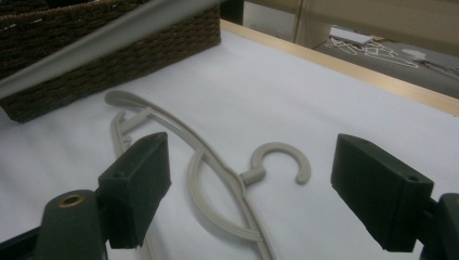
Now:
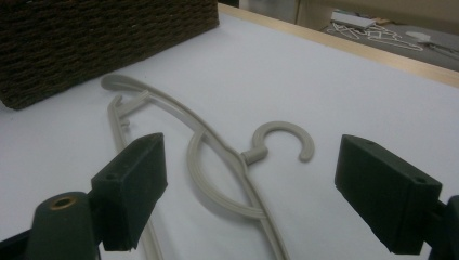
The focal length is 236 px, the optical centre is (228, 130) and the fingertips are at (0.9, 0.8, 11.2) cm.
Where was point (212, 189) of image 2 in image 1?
[211, 209]
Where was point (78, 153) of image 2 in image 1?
[80, 168]
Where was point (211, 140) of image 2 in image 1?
[211, 160]
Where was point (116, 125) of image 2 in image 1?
[118, 141]
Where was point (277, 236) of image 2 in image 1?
[274, 259]
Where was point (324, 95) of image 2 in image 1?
[321, 117]
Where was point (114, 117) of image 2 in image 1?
[116, 133]
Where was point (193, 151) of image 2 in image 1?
[193, 170]
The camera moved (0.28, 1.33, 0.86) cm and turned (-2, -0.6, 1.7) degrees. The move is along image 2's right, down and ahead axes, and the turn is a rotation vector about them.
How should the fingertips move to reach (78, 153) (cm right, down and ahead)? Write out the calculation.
Same point in image 1: (80, 168)
Lens distortion: small
With the camera's turn undone = (80, 168) rotated by (2, 0.6, -1.7) degrees = (85, 164)
Disparity in y = 164 - 153 = 11 px
Pixels from centre = 164 - 130 = 34 px
Depth = (focal length * move down - pixels from centre * move ahead) / disparity = (236 * 1.33 - 34 * 0.86) / 11 = (313.88 - 29.24) / 11 = 284.64 / 11 = 25.9 cm
Right of the camera = (x - centre x) * depth / focal length = (78 - 228) * 25.9 / 236 = -16.5 cm
Down from the camera = (y - centre y) * depth / focal length = (153 - 130) * 25.9 / 236 = 2.5 cm
Offset = (right, down, depth) - fingertips = (-16.5, 2.5, 25.9) - (0.9, 0.8, 11.2) = (-17.4, 1.7, 14.7) cm
Is that point where the fingertips would close? no
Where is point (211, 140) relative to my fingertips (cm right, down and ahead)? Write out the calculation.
Same point in image 1: (211, 160)
Lens distortion: small
With the camera's turn undone = (211, 160) rotated by (2, 0.6, -1.7) degrees = (214, 152)
Disparity in y = 152 - 140 = 12 px
Pixels from centre = 152 - 130 = 22 px
Depth = (focal length * move down - pixels from centre * move ahead) / disparity = (236 * 1.33 - 22 * 0.86) / 12 = (313.88 - 18.92) / 12 = 294.96 / 12 = 24.6 cm
Right of the camera = (x - centre x) * depth / focal length = (211 - 228) * 24.6 / 236 = -1.8 cm
Down from the camera = (y - centre y) * depth / focal length = (140 - 130) * 24.6 / 236 = 1.0 cm
Offset = (right, down, depth) - fingertips = (-1.8, 1.0, 24.6) - (0.9, 0.8, 11.2) = (-2.7, 0.2, 13.4) cm
Is that point where the fingertips would close? no
